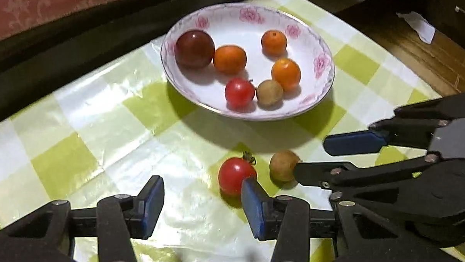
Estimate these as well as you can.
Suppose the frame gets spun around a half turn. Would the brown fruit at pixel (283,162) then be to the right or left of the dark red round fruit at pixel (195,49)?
left

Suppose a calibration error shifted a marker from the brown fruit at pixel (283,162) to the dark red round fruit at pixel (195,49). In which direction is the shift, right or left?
left

